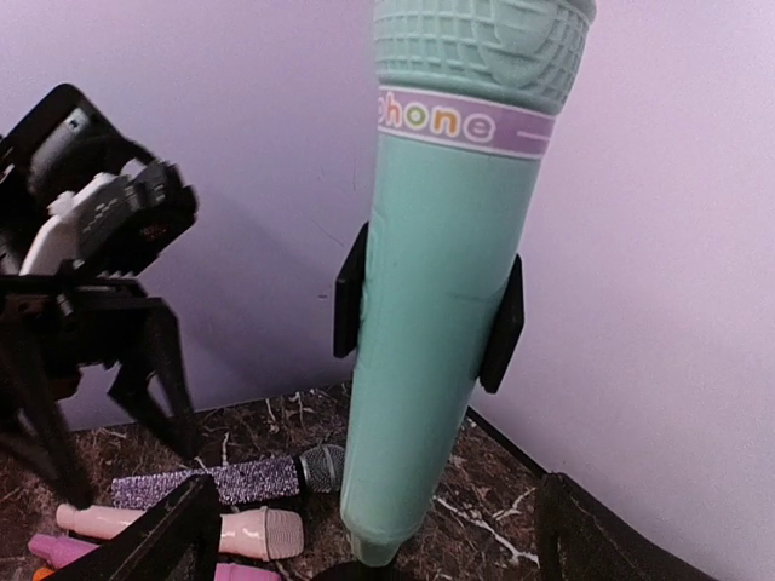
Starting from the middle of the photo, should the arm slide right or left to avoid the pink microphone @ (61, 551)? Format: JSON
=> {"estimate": "right"}
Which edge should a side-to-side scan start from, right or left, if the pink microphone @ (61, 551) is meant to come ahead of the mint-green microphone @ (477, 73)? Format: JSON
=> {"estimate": "left"}
